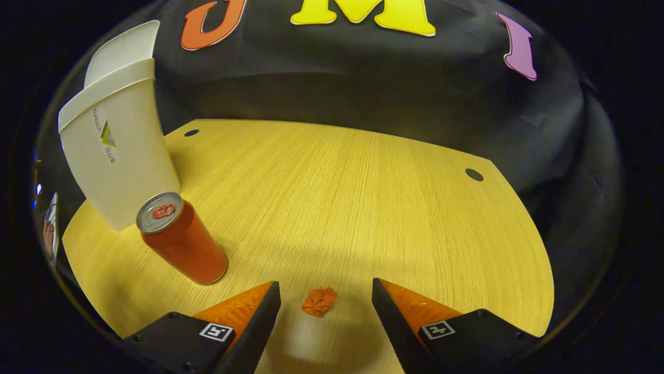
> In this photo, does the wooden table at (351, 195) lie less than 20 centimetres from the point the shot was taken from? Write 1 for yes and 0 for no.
0
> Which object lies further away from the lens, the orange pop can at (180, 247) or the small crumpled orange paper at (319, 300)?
the small crumpled orange paper
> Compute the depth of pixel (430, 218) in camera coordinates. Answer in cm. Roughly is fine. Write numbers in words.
twenty-eight centimetres
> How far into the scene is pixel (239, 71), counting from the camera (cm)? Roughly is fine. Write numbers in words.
forty-five centimetres
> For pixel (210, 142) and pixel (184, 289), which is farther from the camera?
pixel (210, 142)
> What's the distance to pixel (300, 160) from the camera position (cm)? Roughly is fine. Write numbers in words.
thirty-nine centimetres
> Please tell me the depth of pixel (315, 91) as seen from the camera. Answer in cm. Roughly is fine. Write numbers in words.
forty-eight centimetres
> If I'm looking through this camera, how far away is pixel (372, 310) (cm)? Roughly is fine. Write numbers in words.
seventeen centimetres
